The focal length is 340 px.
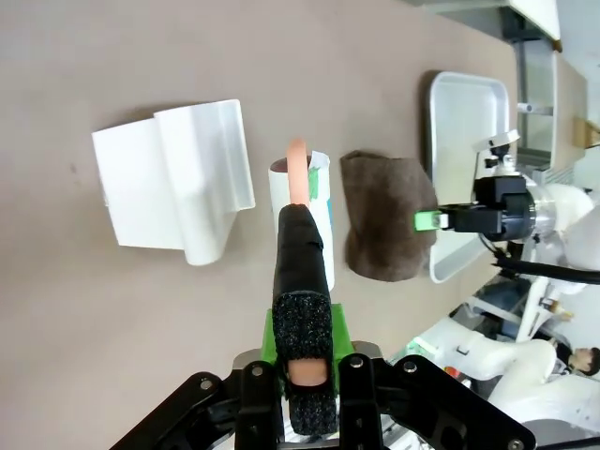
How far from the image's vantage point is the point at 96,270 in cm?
26.4

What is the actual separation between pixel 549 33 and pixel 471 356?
1.113 meters

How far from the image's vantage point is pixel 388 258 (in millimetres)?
408

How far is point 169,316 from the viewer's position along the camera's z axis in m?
0.320

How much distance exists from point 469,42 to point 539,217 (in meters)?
0.350

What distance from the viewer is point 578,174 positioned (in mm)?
2220

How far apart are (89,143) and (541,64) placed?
3.619 m

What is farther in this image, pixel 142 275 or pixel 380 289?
pixel 380 289

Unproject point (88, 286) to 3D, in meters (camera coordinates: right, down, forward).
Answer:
(-0.198, 0.040, 0.262)

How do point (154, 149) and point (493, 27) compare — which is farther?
point (493, 27)

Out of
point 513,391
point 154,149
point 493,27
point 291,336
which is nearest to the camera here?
point 291,336

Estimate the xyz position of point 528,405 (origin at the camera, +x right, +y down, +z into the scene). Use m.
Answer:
(0.500, 0.368, 0.586)

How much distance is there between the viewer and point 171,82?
10.14 inches

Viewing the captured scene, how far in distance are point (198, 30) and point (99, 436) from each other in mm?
446

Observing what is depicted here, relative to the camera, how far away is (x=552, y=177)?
1.548 meters

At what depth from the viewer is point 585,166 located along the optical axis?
217.2 cm

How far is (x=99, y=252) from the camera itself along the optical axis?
26.2 cm

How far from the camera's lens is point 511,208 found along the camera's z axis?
0.371 m

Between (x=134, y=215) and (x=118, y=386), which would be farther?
(x=118, y=386)

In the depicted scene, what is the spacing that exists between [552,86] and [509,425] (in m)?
3.579

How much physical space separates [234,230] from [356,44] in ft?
0.860

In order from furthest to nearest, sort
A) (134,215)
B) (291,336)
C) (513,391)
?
(513,391) > (134,215) > (291,336)

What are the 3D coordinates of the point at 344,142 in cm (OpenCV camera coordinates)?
(4.5, -11.9, 38.8)
